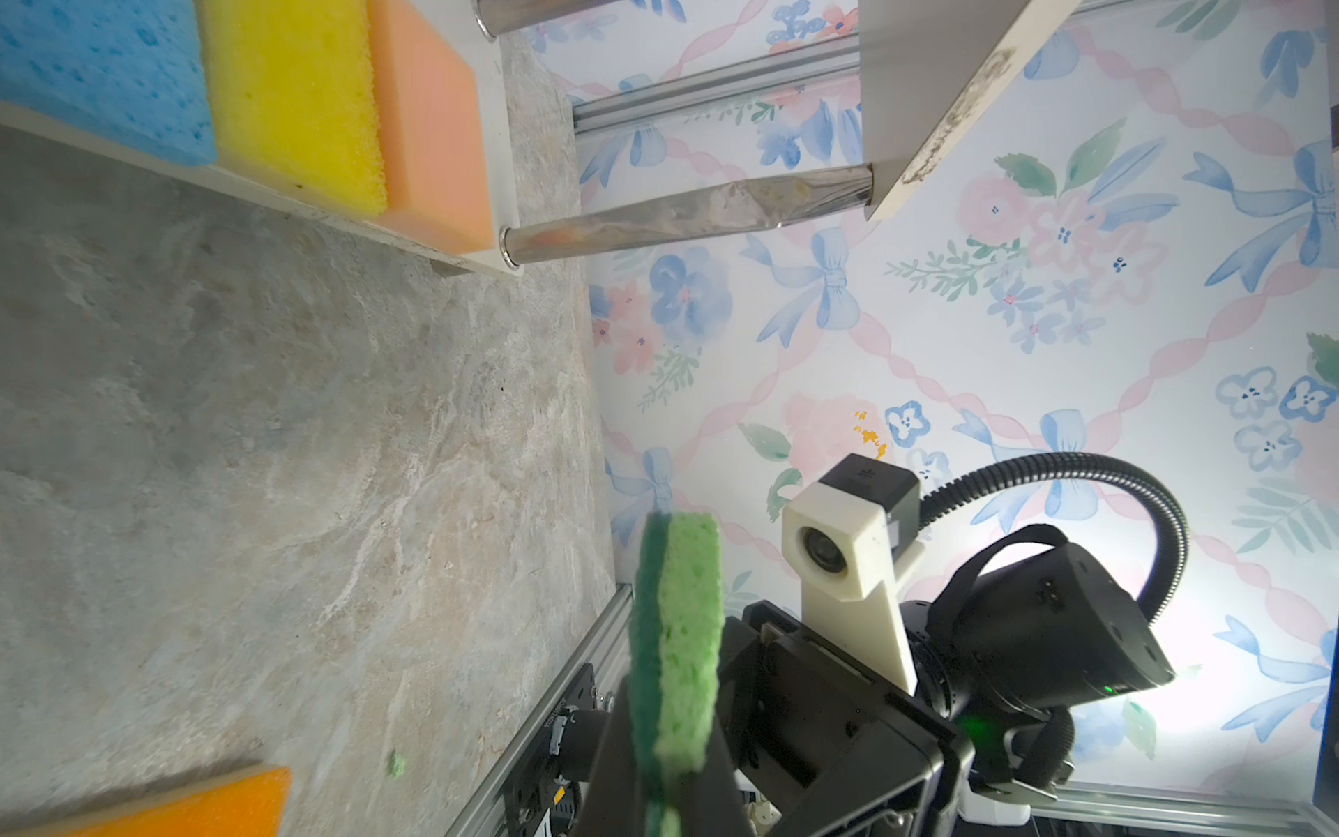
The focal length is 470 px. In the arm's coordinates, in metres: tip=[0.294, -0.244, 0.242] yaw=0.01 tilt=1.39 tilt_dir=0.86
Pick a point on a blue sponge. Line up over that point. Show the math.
Blue sponge: pixel (100, 62)
Going straight down, the gripper lands: left of the image
Gap right in the image ≈ -0.057 m, ignoring height (the point only appears right of the landing spot because of the viewpoint)
Gap up in the image ≈ 0.156 m
Image right, in the arm's axes = (cos(yaw), sin(yaw)) = (cos(0.01), sin(0.01)) = (1.000, 0.010)
Image up, in the arm's axes = (-sin(yaw), cos(yaw)) = (-0.010, 1.000)
Move = gap right · image right + gap up · image up = -0.057 · (1.000, 0.010) + 0.156 · (-0.010, 1.000) = (-0.059, 0.155) m
Goal = tip + move = (0.294, -0.244) + (-0.059, 0.155) = (0.235, -0.089) m
Distance to move = √((-0.059)² + 0.155²) = 0.166 m
Lined up to begin with (within 0.02 m)? 0.166 ≥ 0.02, so no
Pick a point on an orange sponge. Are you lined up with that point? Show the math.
Orange sponge: pixel (439, 210)
Going straight down, the gripper lands: left of the image
Gap right in the image ≈ 0.053 m
Gap up in the image ≈ 0.205 m
Image right, in the arm's axes = (cos(yaw), sin(yaw)) = (cos(0.01), sin(0.01)) = (1.000, 0.010)
Image up, in the arm's axes = (-sin(yaw), cos(yaw)) = (-0.010, 1.000)
Move = gap right · image right + gap up · image up = 0.053 · (1.000, 0.010) + 0.205 · (-0.010, 1.000) = (0.051, 0.206) m
Goal = tip + move = (0.294, -0.244) + (0.051, 0.206) = (0.345, -0.038) m
Distance to move = √(0.051² + 0.206²) = 0.212 m
Lined up (within 0.02 m)? 0.212 ≥ 0.02, so no
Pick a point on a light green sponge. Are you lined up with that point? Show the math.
Light green sponge: pixel (657, 699)
Going straight down, the gripper lands: left of the image
Gap right in the image ≈ -0.027 m, ignoring height (the point only appears right of the landing spot because of the viewpoint)
Gap up in the image ≈ 0.004 m
Image right, in the arm's axes = (cos(yaw), sin(yaw)) = (cos(0.01), sin(0.01)) = (1.000, 0.010)
Image up, in the arm's axes = (-sin(yaw), cos(yaw)) = (-0.010, 1.000)
Move = gap right · image right + gap up · image up = -0.027 · (1.000, 0.010) + 0.004 · (-0.010, 1.000) = (-0.027, 0.004) m
Goal = tip + move = (0.294, -0.244) + (-0.027, 0.004) = (0.267, -0.240) m
Distance to move = √((-0.027)² + 0.004²) = 0.027 m
Lined up (within 0.02 m)? 0.027 ≥ 0.02, so no
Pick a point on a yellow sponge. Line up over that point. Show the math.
Yellow sponge: pixel (286, 50)
Going straight down, the gripper lands: left of the image
Gap right in the image ≈ -0.024 m, ignoring height (the point only appears right of the landing spot because of the viewpoint)
Gap up in the image ≈ 0.209 m
Image right, in the arm's axes = (cos(yaw), sin(yaw)) = (cos(0.01), sin(0.01)) = (1.000, 0.010)
Image up, in the arm's axes = (-sin(yaw), cos(yaw)) = (-0.010, 1.000)
Move = gap right · image right + gap up · image up = -0.024 · (1.000, 0.010) + 0.209 · (-0.010, 1.000) = (-0.026, 0.209) m
Goal = tip + move = (0.294, -0.244) + (-0.026, 0.209) = (0.268, -0.035) m
Distance to move = √((-0.026)² + 0.209²) = 0.211 m
Lined up to begin with (within 0.02 m)? 0.211 ≥ 0.02, so no
